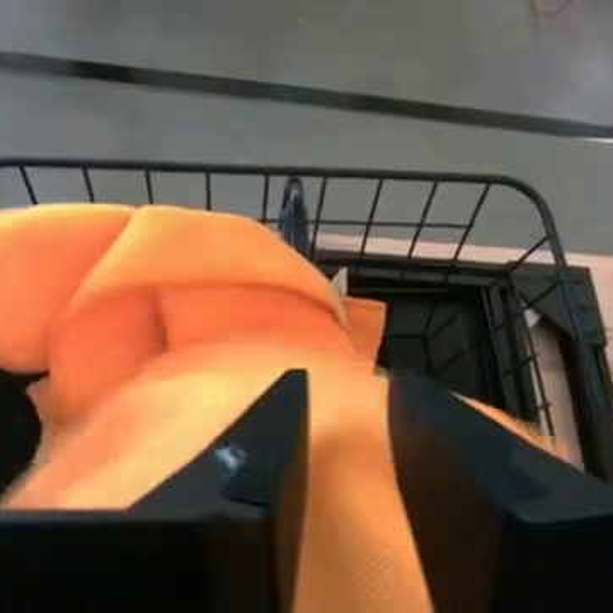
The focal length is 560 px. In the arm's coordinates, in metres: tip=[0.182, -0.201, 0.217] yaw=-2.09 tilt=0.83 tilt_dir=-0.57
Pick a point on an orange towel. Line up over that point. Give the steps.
Orange towel: pixel (154, 303)
Spot straight below the gripper: (304, 517)
Gap right in the picture ≈ -0.074 m
Gap up in the picture ≈ 0.081 m
Picture right, in the arm's axes = (cos(yaw), sin(yaw)) = (cos(-2.09), sin(-2.09)) = (-0.496, -0.868)
Picture up, in the arm's axes = (-sin(yaw), cos(yaw)) = (0.868, -0.496)
Move = gap right · picture right + gap up · picture up = -0.074 · (-0.496, -0.868) + 0.081 · (0.868, -0.496) = (0.107, 0.024) m
Goal = tip + move = (0.182, -0.201) + (0.107, 0.024) = (0.289, -0.177) m
Length of the move = √(0.107² + 0.024²) = 0.110 m
Lined up before moving (within 0.02 m)? 0.110 ≥ 0.02, so no
